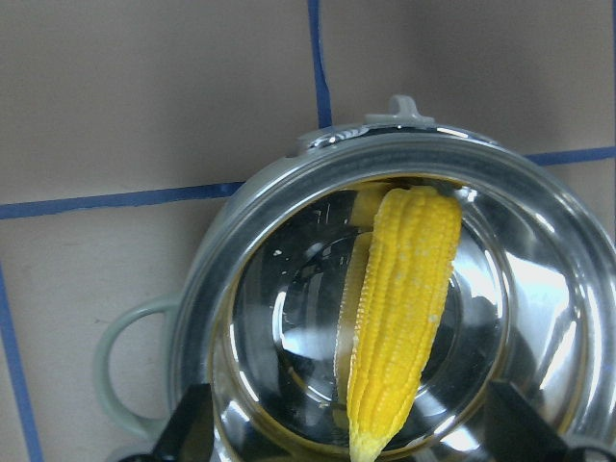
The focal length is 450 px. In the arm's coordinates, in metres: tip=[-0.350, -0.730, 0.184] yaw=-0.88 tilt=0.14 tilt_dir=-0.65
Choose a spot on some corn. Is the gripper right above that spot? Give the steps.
Corn: pixel (418, 221)
Where the gripper would land: (303, 302)
Error right in the picture ≈ 0.059 m
Error up in the picture ≈ 0.055 m
Picture right, in the arm's axes = (cos(yaw), sin(yaw)) = (cos(-0.88), sin(-0.88)) = (0.637, -0.771)
Picture up, in the arm's axes = (-sin(yaw), cos(yaw)) = (0.771, 0.637)
Move = error right · picture right + error up · picture up = 0.059 · (0.637, -0.771) + 0.055 · (0.771, 0.637) = (0.080, -0.010) m
Target = tip + move = (-0.350, -0.730) + (0.080, -0.010) = (-0.270, -0.740) m
Length of the move = √(0.080² + (-0.010)²) = 0.081 m
Lined up (within 0.02 m)? 0.081 ≥ 0.02, so no
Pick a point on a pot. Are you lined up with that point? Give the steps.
Pot: pixel (551, 326)
Where the gripper would land: (303, 302)
Error right in the picture ≈ 0.143 m
Error up in the picture ≈ -0.009 m
Picture right, in the arm's axes = (cos(yaw), sin(yaw)) = (cos(-0.88), sin(-0.88)) = (0.637, -0.771)
Picture up, in the arm's axes = (-sin(yaw), cos(yaw)) = (0.771, 0.637)
Move = error right · picture right + error up · picture up = 0.143 · (0.637, -0.771) + (-0.009) · (0.771, 0.637) = (0.084, -0.116) m
Target = tip + move = (-0.350, -0.730) + (0.084, -0.116) = (-0.266, -0.846) m
Length of the move = √(0.084² + (-0.116)²) = 0.143 m
Lined up (within 0.02 m)? 0.143 ≥ 0.02, so no
